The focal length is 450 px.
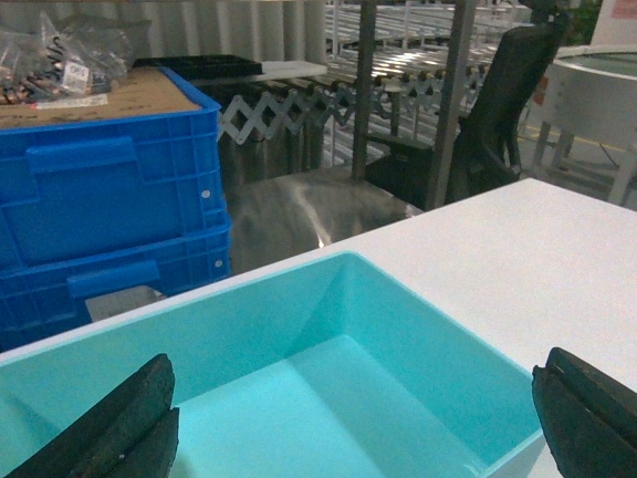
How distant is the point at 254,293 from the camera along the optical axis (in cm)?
39.5

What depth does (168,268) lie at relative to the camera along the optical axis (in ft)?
1.933

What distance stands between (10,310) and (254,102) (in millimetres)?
1150

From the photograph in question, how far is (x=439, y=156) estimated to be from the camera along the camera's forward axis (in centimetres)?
121.9

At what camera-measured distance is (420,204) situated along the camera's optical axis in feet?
4.598

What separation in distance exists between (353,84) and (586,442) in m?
1.747

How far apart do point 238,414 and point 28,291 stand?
0.317m

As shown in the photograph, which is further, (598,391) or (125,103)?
(125,103)

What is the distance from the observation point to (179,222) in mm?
579

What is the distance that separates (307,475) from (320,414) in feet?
0.191

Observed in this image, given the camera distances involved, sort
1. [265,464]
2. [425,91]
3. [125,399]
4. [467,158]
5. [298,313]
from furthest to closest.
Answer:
[425,91] → [467,158] → [298,313] → [265,464] → [125,399]

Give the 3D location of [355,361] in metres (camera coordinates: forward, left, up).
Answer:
(0.439, -0.037, -0.122)

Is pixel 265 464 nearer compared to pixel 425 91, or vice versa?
pixel 265 464

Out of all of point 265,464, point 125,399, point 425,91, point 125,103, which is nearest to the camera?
point 125,399

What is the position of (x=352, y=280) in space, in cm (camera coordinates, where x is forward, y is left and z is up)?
(44.2, -3.3, -4.2)

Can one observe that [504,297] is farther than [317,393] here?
Yes

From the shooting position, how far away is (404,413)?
38.4 centimetres

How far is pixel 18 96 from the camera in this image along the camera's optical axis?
616 mm

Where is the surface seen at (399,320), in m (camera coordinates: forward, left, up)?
(0.393, -0.072, -0.072)

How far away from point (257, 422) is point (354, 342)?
5.20 inches

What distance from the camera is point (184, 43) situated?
1.908 m

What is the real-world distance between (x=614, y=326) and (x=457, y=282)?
182 millimetres

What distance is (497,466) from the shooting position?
0.227 metres
